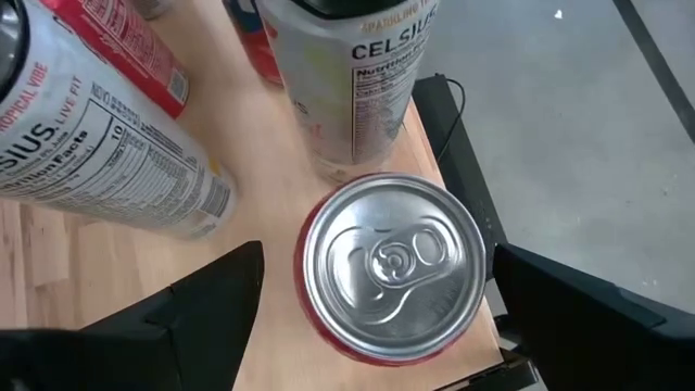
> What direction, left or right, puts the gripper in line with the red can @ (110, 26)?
Left.
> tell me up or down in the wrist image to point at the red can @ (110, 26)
Up.
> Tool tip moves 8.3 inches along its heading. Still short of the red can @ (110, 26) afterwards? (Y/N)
N.
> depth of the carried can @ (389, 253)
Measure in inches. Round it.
4 inches.
